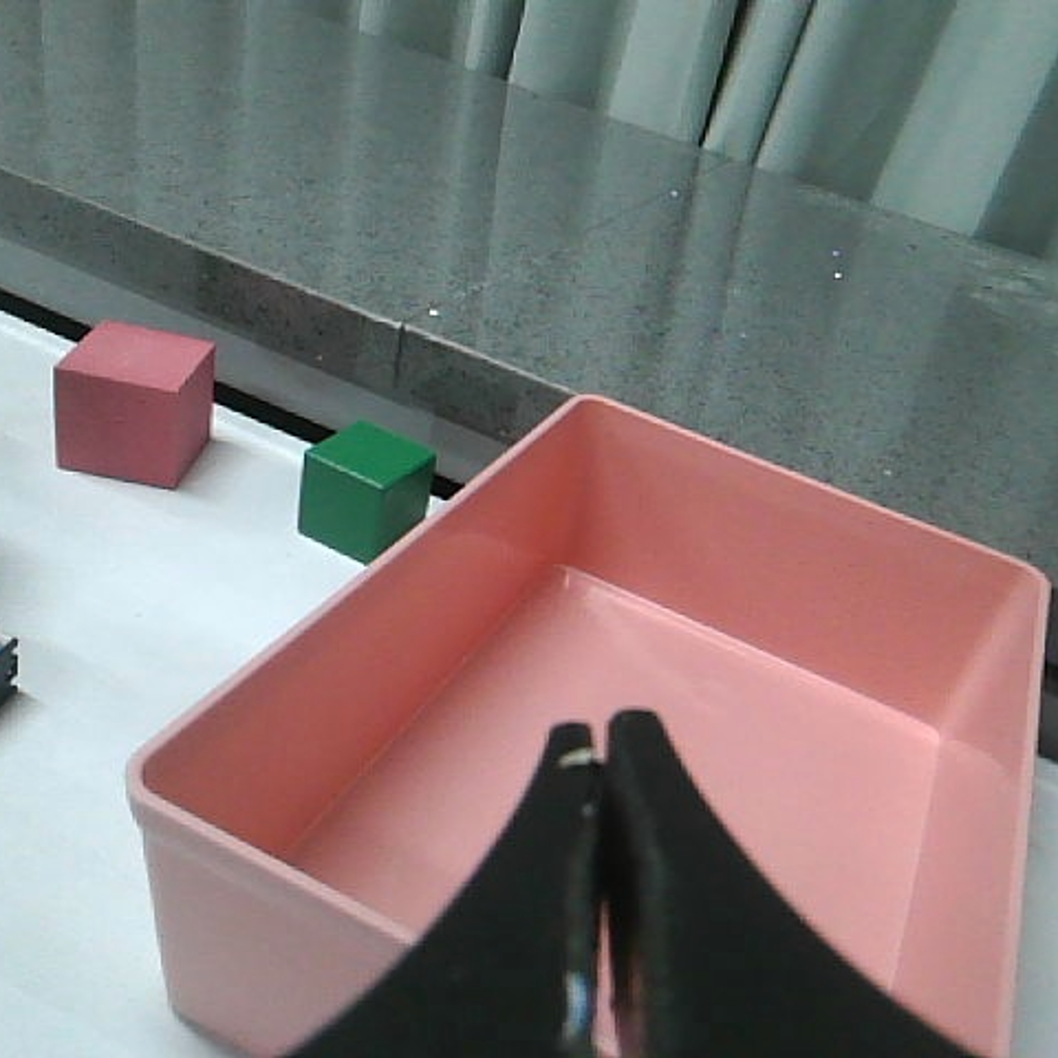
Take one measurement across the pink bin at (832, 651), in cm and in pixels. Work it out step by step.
Physical size ≈ 29.6 cm
Edge pixels: (170, 726), (1034, 726)
Size in the image = 1034 - 170 = 864 px
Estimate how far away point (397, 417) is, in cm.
60.7
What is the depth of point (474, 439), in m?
0.594
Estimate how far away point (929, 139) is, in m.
1.083
